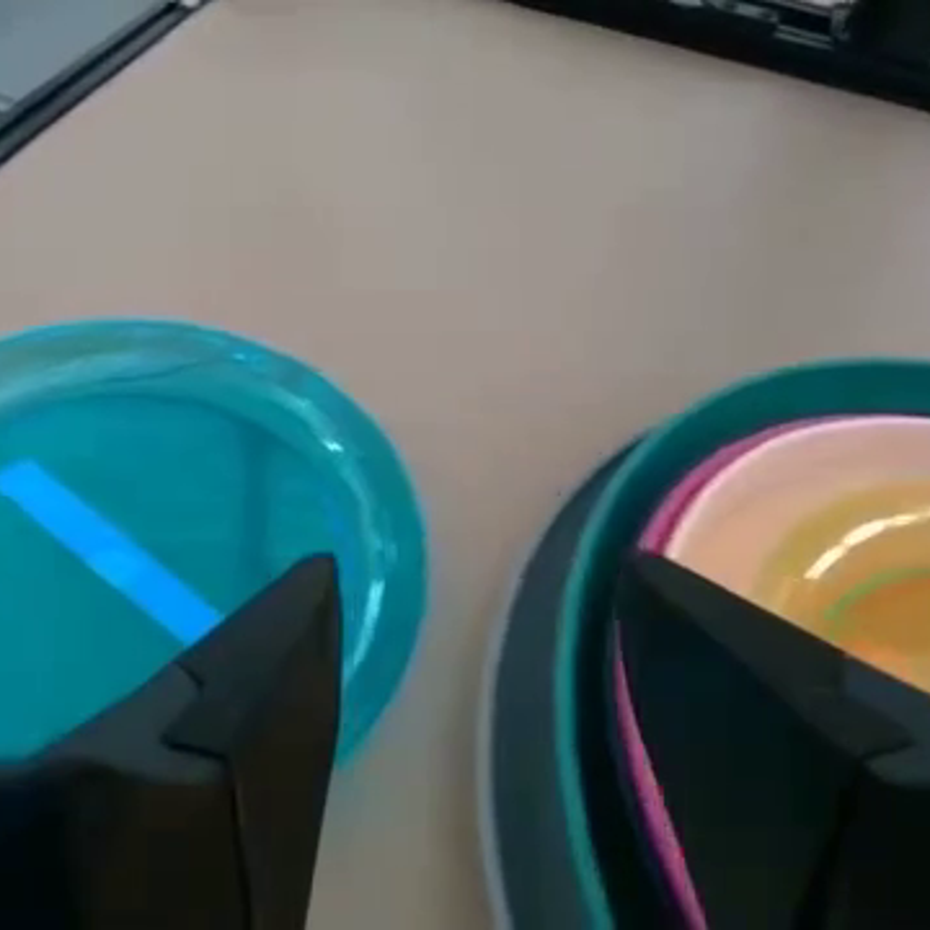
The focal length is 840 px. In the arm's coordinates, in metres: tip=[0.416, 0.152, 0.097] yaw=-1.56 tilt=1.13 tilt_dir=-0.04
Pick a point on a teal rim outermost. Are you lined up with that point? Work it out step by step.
Teal rim outermost: at (574, 559)
Spot straight below the gripper: (398, 861)
Error right in the picture ~ 0.035 m
Error up in the picture ~ 0.053 m
Picture right, in the arm's axes = (cos(yaw), sin(yaw)) = (cos(-1.56), sin(-1.56)) = (0.011, -1.000)
Picture up, in the arm's axes = (-sin(yaw), cos(yaw)) = (1.000, 0.011)
Move = error right * picture right + error up * picture up = 0.035 * (0.011, -1.000) + 0.053 * (1.000, 0.011) = (0.053, -0.034) m
Target = tip + move = (0.416, 0.152) + (0.053, -0.034) = (0.469, 0.118) m
Distance to move = sqrt(0.053**2 + (-0.034)**2) = 0.063 m
Lined up (within 0.02 m)? 0.063 >= 0.02, so no
